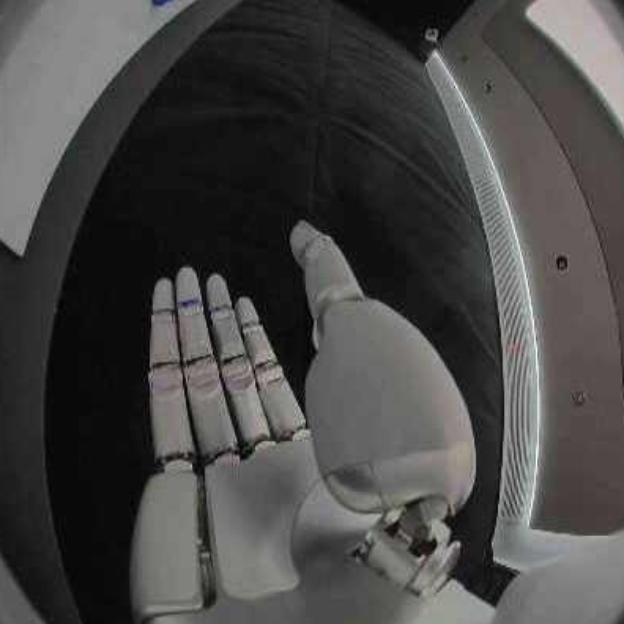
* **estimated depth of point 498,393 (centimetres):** 105
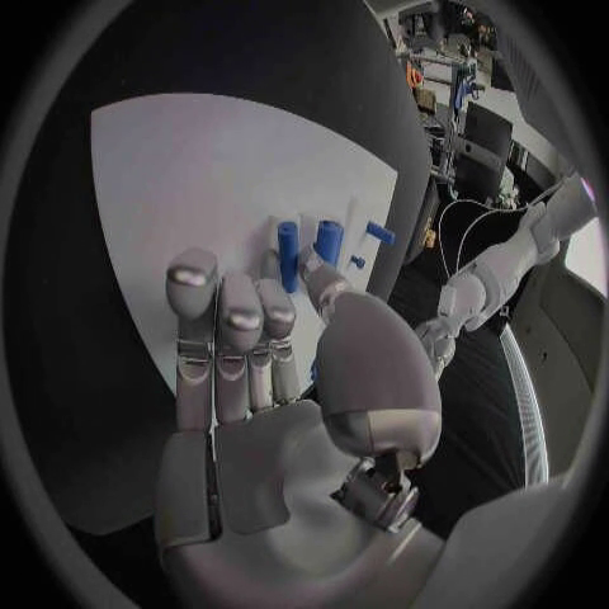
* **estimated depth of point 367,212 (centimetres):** 22
